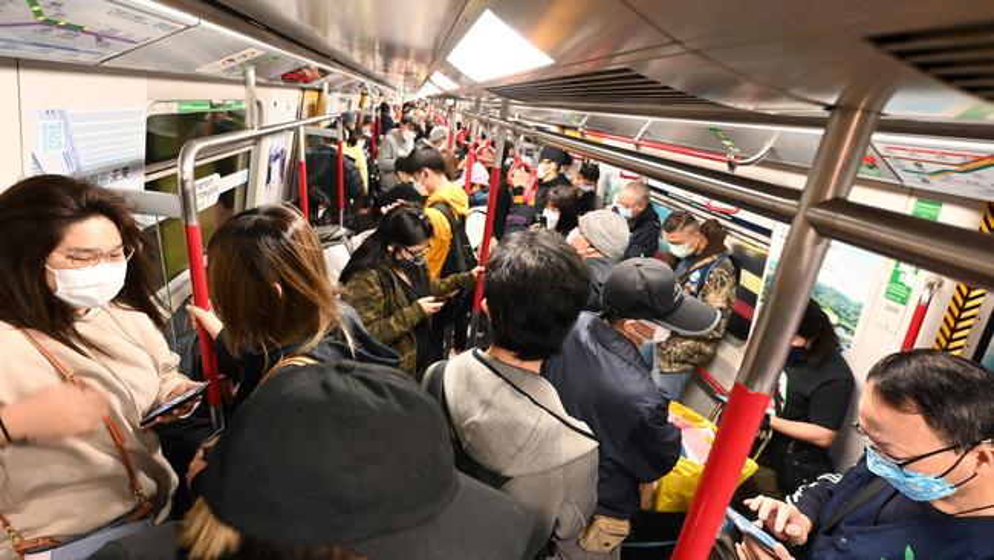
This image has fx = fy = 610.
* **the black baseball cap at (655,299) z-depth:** 114.0 centimetres
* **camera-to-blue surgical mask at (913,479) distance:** 88.9 centimetres
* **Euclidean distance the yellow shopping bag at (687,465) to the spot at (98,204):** 114.8 centimetres
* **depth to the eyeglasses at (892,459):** 91.0 centimetres
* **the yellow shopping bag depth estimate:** 123.9 centimetres
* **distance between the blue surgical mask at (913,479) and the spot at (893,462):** 3.1 centimetres
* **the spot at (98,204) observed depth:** 91.4 centimetres
